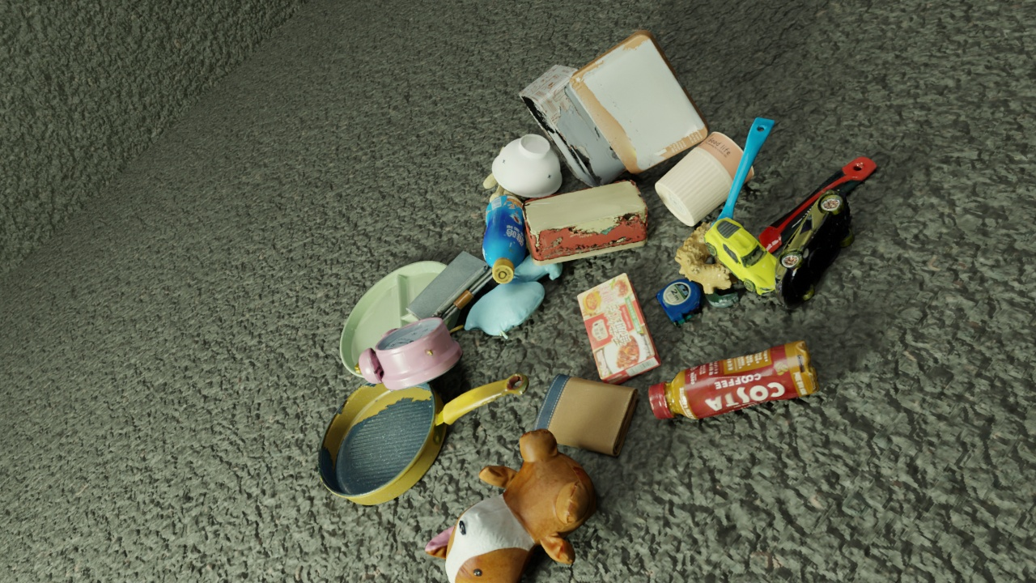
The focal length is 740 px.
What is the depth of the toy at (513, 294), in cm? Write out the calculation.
Edges: (486, 334), (559, 263)
Physical size ≈ 14.8 cm
Size in pixels = √((559 - 486)² + (334 - 263)²) = 102 px
Distance = focal length × physical size / size in pixels = 740 × 14.8 / 102 = 107.4 cm
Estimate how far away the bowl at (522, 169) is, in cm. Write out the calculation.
Edges: (491, 165), (560, 166)
Physical size ≈ 11.3 cm
Size in pixels = √((560 - 491)² + (166 - 165)²) = 69 px
Distance = focal length × physical size / size in pixels = 740 × 11.3 / 69 = 121.2 cm
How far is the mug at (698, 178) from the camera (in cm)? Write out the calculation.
Edges: (669, 211), (739, 146)
Physical size ≈ 13.1 cm
Size in pixels = √((739 - 669)² + (211 - 146)²) = 96 px
Distance = focal length × physical size / size in pixels = 740 × 13.1 / 96 = 101.0 cm
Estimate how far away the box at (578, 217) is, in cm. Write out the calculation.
Edges: (525, 235), (647, 210)
Physical size ≈ 17.5 cm
Size in pixels = √((647 - 525)² + (235 - 210)²) = 125 px
Distance = focal length × physical size / size in pixels = 740 × 17.5 / 125 = 103.6 cm
